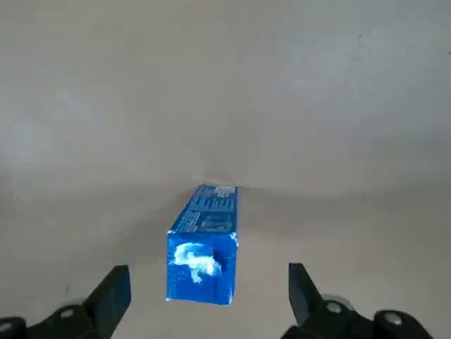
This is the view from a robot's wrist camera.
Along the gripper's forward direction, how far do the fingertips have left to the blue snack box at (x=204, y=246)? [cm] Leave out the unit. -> 5.7
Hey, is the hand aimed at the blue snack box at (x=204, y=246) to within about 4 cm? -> Yep
